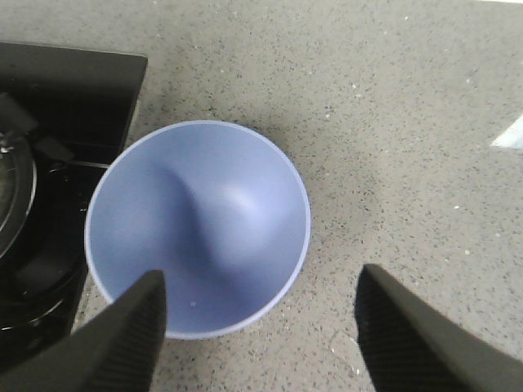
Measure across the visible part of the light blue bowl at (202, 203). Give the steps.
Real span ≈ 15.2 cm
Edges: (107, 171), (291, 283)
Span in pixels = √((291 - 107)² + (283 - 171)²) = 215 px
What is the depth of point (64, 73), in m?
0.40
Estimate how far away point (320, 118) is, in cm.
37.5
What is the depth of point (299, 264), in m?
0.25
